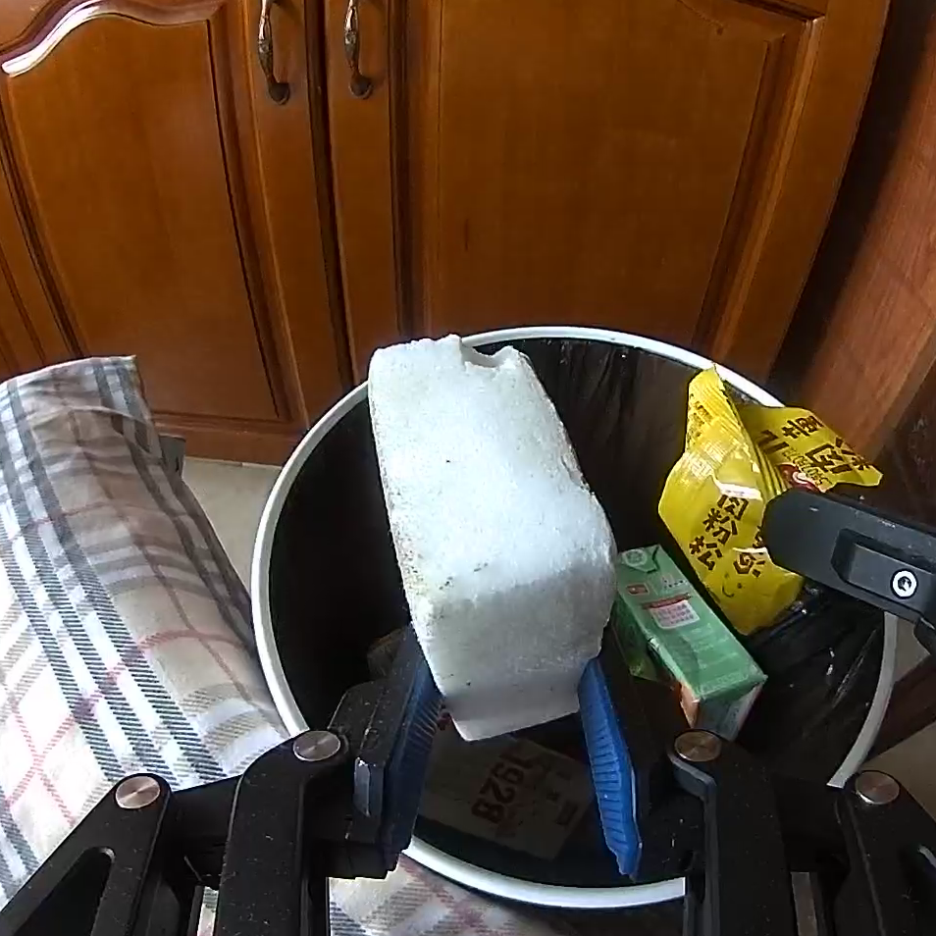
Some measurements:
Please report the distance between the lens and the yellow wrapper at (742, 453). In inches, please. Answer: Close to 5.6 inches.
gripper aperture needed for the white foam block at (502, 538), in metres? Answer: 0.027 metres or so.
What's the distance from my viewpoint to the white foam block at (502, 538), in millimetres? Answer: About 75 millimetres.
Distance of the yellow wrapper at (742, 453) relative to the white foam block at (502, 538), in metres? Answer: Looks like 0.090 metres.
